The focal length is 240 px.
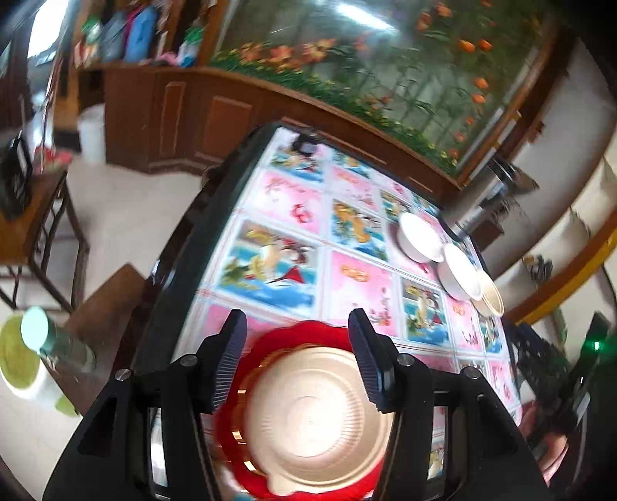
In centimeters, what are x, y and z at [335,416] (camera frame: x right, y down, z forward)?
(4.2, 17.8, 21.2)

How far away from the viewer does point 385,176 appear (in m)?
0.677

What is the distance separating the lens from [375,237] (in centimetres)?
45.2

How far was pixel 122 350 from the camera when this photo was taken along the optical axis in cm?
18.4

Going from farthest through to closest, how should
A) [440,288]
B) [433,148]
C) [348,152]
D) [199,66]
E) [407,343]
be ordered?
[433,148], [199,66], [348,152], [440,288], [407,343]

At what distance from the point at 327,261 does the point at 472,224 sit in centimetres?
55.9

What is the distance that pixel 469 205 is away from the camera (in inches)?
22.12

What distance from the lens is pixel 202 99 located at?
3.500ft

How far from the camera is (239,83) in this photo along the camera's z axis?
1.006 m

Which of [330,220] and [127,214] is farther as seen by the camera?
[127,214]

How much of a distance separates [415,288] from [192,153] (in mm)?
1470

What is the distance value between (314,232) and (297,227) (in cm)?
2.9

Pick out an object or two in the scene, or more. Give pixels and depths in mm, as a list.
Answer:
- scalloped red plate (246, 435): 146 mm
- tan ribbed plate (316, 420): 204 mm

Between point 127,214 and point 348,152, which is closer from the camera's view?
point 348,152

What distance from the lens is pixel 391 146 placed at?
1222 millimetres

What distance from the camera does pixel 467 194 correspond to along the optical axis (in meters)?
0.567

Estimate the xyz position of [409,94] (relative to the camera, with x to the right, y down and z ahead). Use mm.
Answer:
(658, -916, 1042)

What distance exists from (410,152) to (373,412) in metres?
1.431
